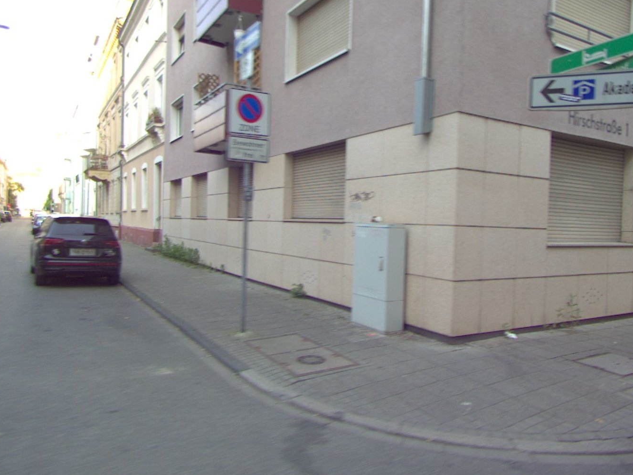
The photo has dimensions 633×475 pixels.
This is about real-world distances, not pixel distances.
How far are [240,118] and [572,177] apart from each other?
17.3 feet

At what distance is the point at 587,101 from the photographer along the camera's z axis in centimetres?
471

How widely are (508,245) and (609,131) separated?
293 centimetres

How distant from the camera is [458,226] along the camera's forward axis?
587 cm

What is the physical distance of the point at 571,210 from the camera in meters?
7.49

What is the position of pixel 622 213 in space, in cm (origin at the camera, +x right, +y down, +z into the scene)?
(525, -40, 813)

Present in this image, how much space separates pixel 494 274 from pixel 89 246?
866 centimetres

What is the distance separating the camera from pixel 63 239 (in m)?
10.3

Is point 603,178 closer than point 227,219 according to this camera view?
Yes

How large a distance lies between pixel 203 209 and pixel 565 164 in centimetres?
1035

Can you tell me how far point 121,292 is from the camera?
9618 mm

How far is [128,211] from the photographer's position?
25148mm

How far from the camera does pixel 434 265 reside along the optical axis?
601 cm

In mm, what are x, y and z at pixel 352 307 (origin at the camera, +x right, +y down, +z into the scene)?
(515, 973, 6780)

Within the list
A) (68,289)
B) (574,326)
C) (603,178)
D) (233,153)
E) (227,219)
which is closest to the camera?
(233,153)

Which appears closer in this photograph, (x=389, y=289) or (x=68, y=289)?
(x=389, y=289)

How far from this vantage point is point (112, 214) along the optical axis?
99.0 ft

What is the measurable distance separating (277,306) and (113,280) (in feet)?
17.9

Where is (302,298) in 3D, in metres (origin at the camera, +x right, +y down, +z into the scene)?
(-0.27, 1.07, 8.64)

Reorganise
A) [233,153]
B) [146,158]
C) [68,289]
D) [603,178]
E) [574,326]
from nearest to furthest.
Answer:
1. [233,153]
2. [574,326]
3. [603,178]
4. [68,289]
5. [146,158]

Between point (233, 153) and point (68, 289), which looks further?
point (68, 289)

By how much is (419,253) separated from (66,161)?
77026mm

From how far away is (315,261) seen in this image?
8432 mm
